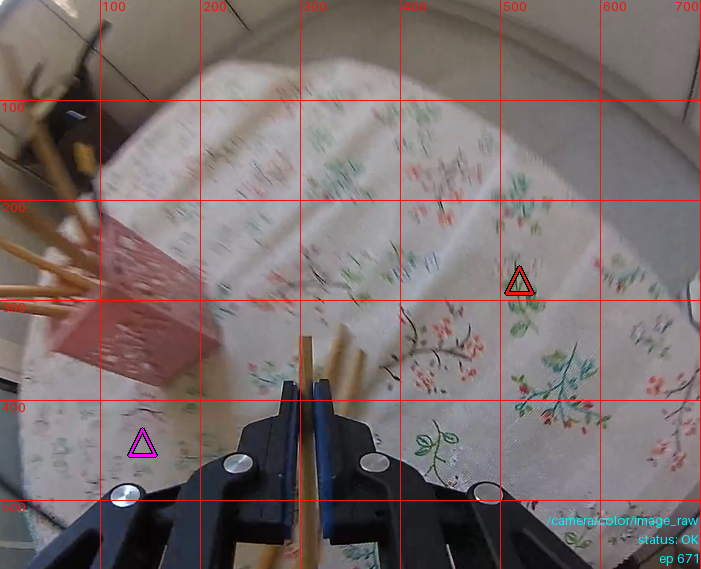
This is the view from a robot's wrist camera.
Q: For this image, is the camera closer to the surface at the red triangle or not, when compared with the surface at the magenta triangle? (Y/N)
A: Y.
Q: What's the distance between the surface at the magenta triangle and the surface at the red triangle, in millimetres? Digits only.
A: 288
